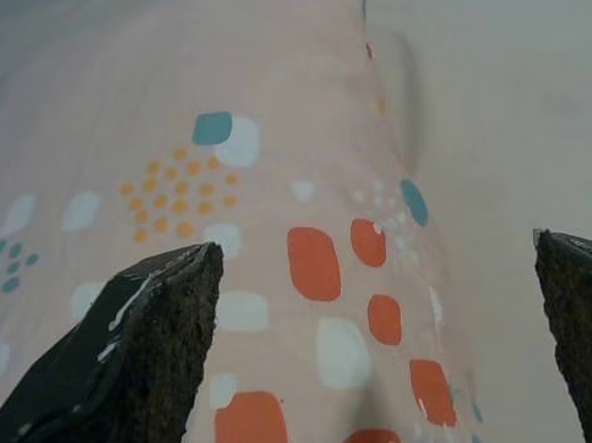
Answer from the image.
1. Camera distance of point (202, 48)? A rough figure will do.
The camera is 33 cm from point (202, 48).
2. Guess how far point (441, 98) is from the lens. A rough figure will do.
Its depth is about 48 cm.
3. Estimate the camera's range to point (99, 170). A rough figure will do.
Point (99, 170) sits about 26 cm away.
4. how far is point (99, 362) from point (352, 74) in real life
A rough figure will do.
32 cm or so.
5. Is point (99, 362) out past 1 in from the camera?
Yes
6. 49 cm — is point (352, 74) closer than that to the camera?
Yes
